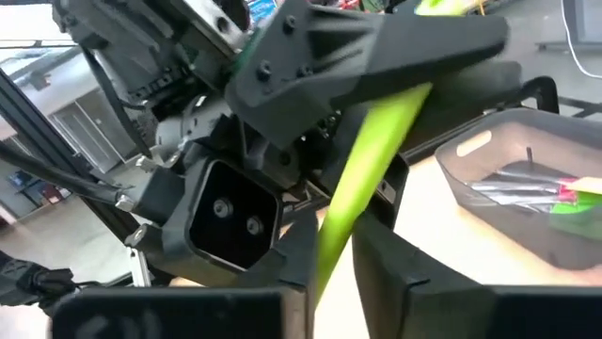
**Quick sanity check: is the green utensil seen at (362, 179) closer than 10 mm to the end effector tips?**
no

